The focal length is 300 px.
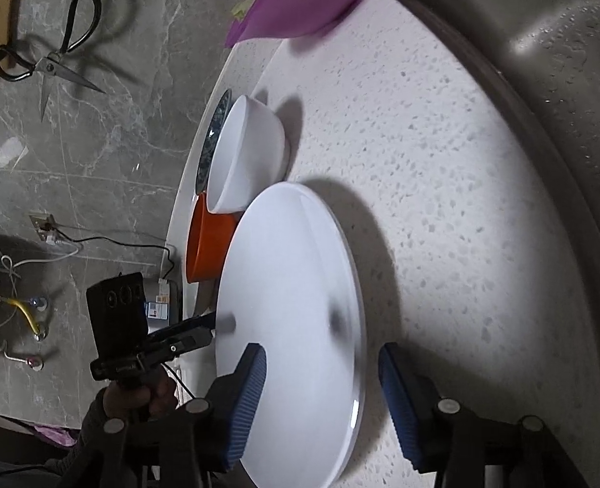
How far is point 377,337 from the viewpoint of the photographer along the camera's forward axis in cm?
12.6

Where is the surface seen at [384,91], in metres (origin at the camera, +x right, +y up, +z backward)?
(0.046, 0.087, -0.146)

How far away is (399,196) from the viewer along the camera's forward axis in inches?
5.08

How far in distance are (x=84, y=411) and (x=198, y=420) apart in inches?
44.79

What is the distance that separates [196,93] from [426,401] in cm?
51.4

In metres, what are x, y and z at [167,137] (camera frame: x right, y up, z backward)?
(-0.259, 0.211, -0.509)

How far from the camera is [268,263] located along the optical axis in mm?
213

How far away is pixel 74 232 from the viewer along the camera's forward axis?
28.40 inches

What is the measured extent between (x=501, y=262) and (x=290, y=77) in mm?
266

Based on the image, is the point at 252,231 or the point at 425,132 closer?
the point at 425,132

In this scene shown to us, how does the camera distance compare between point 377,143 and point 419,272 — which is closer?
point 419,272

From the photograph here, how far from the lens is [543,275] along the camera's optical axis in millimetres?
68

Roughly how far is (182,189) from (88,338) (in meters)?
0.664

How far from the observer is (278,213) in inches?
7.64

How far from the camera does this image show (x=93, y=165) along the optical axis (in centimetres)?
52.1

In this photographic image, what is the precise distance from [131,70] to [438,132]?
18.85 inches

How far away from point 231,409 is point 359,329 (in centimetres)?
6.1

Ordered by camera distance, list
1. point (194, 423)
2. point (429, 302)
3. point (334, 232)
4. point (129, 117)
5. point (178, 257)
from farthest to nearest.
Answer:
point (178, 257), point (129, 117), point (334, 232), point (429, 302), point (194, 423)

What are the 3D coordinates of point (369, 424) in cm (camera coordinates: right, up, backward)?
(3.2, -8.5, -11.9)

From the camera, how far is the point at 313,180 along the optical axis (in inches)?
7.81

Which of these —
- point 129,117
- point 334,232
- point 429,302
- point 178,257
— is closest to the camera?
point 429,302

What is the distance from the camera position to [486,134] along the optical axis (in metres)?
0.091

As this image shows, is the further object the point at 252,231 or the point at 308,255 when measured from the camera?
the point at 252,231
